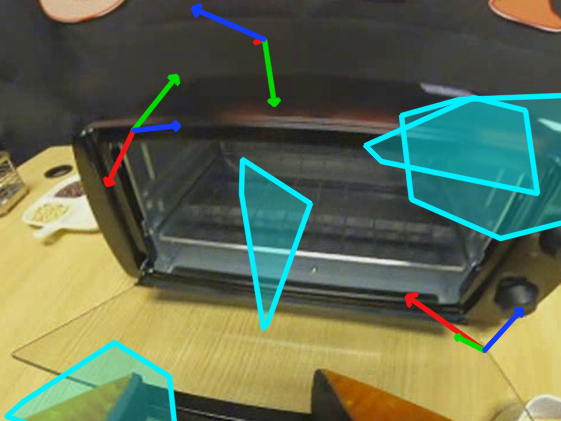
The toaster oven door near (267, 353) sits 298 mm from the camera.
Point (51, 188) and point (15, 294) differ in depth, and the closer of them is point (15, 294).
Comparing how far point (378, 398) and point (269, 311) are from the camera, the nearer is point (378, 398).
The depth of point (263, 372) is 280 mm.
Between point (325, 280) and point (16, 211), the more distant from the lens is point (16, 211).
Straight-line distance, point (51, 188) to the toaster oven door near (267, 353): 610 mm.
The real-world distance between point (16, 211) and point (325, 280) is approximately 588 mm.
